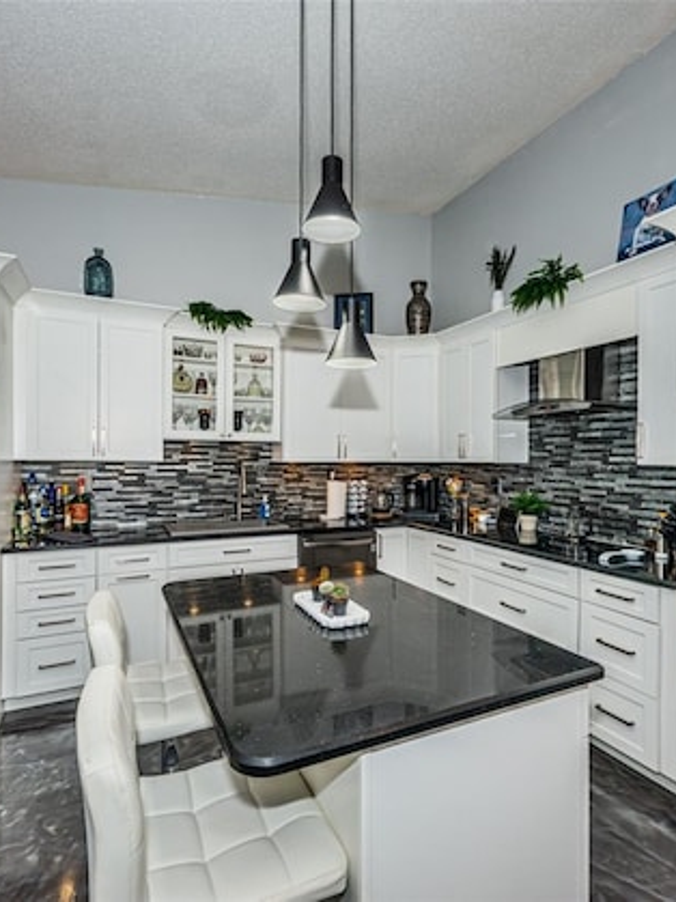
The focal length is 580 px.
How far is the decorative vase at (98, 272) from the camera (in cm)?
371.5
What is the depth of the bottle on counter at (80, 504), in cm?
370.3
